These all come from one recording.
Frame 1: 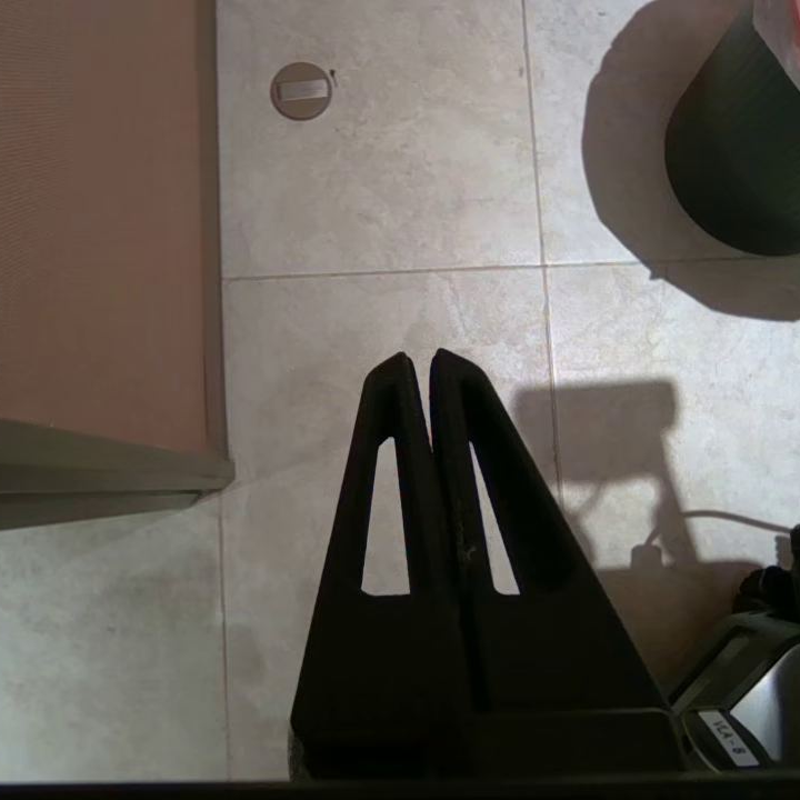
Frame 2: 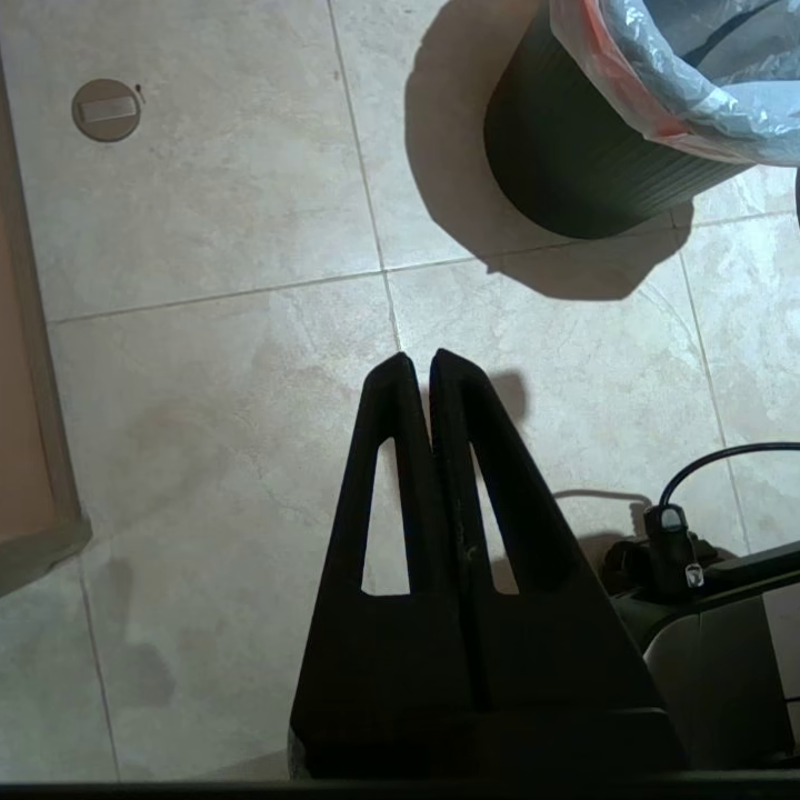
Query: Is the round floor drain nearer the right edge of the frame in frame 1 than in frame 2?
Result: yes
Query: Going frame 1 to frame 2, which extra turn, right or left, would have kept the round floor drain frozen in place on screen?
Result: left
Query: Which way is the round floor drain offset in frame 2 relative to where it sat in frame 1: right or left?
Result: left
